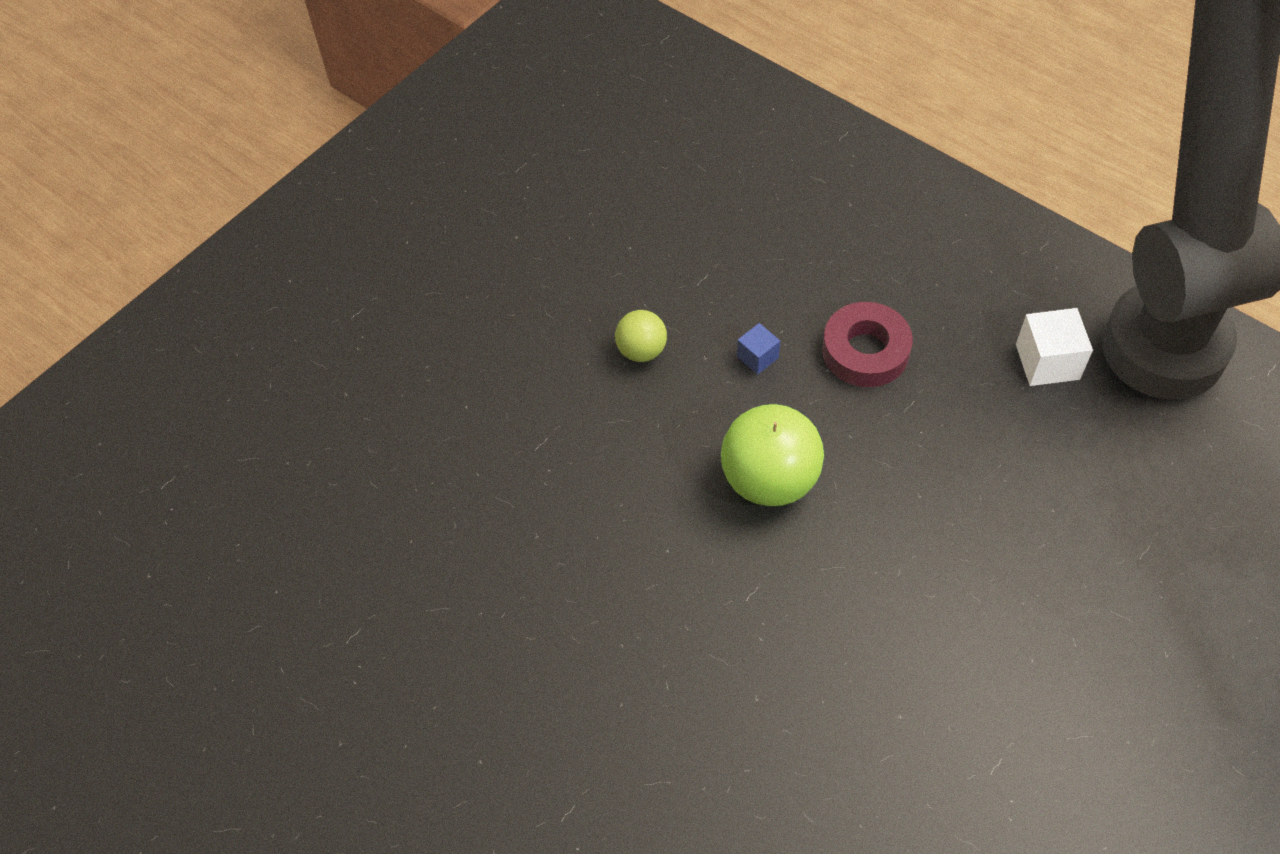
<question>I want to know how far the cube @ (758, 348) is from the camera.</question>
<answer>1.045m.</answer>
<question>I want to know how far the ball @ (640, 336) is from the camera.</question>
<answer>1.039m.</answer>
<question>I want to know how far the surface at (145, 641) is from the camera.</question>
<answer>0.959m.</answer>
<question>I want to know how far the surface at (769, 362) is from the camera.</question>
<answer>1.061m.</answer>
